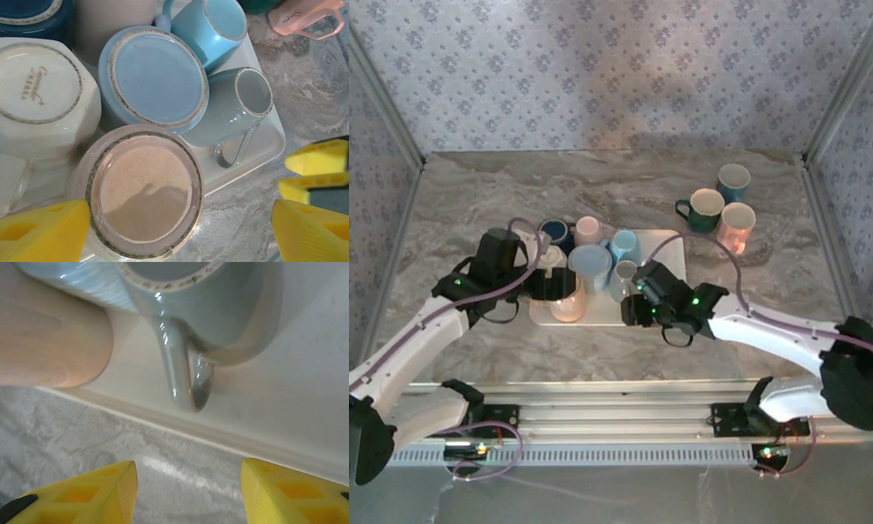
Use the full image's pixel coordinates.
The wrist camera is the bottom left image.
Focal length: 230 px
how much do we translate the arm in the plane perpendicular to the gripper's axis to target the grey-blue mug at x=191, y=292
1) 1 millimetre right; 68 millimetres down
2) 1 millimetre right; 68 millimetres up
2)

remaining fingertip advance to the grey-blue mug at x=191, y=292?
14 millimetres.

